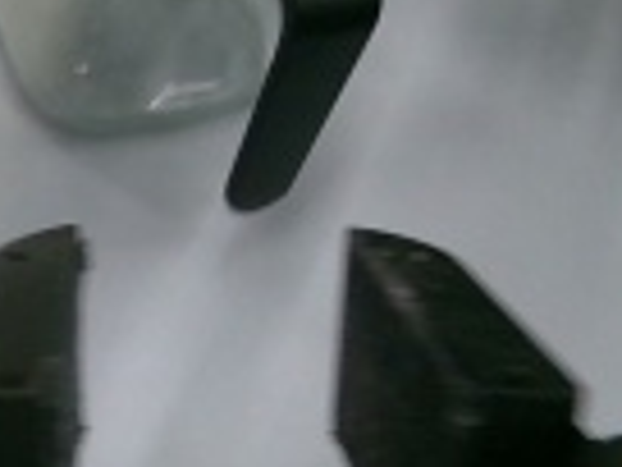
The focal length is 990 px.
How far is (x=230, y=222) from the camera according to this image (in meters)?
0.232

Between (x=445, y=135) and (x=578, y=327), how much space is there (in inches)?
2.33

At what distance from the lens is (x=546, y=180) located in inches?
10.95

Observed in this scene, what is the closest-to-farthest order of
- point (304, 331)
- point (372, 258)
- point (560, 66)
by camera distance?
point (372, 258) → point (304, 331) → point (560, 66)

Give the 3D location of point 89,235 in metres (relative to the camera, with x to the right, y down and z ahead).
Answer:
(-0.049, 0.000, 0.216)

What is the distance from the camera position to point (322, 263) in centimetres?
23.6

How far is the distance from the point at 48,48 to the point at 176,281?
6.7cm

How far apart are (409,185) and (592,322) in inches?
2.18

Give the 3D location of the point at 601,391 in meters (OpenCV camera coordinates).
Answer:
(0.067, 0.038, 0.249)

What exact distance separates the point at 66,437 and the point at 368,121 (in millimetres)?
194

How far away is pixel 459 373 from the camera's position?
8.2 centimetres

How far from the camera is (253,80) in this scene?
0.257m

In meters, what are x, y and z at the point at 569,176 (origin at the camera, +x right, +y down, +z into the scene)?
(0.066, -0.015, 0.283)

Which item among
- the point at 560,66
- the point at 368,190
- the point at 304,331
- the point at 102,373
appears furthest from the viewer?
the point at 560,66

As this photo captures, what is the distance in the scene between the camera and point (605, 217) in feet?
0.917

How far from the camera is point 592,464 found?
0.257ft

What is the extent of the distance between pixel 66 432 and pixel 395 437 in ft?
0.103

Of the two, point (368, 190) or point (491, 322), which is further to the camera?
point (368, 190)

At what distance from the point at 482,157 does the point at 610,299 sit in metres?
0.048

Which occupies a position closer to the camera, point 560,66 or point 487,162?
point 487,162

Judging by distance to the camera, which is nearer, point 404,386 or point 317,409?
point 404,386

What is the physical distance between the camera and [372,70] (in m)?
0.275

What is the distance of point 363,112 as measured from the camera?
0.266 metres
